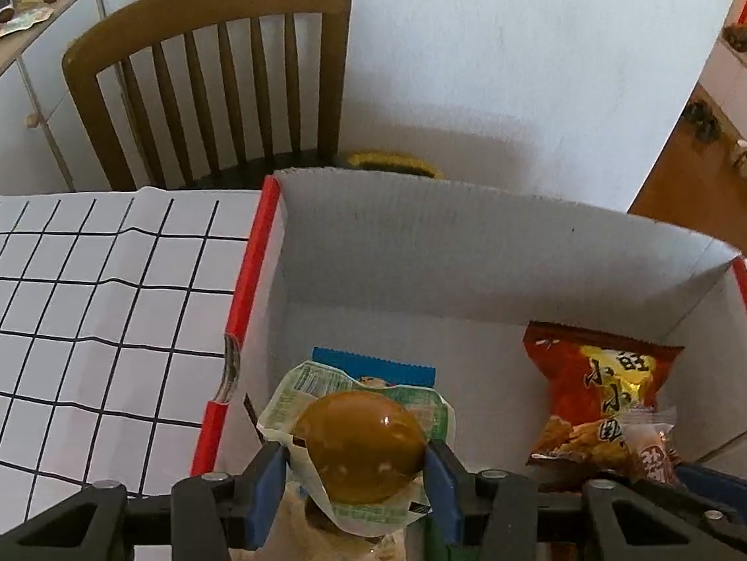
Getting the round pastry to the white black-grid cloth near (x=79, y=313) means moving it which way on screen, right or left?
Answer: left
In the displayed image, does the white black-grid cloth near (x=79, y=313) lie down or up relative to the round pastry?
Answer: up
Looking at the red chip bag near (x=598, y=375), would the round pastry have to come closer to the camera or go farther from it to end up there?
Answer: farther
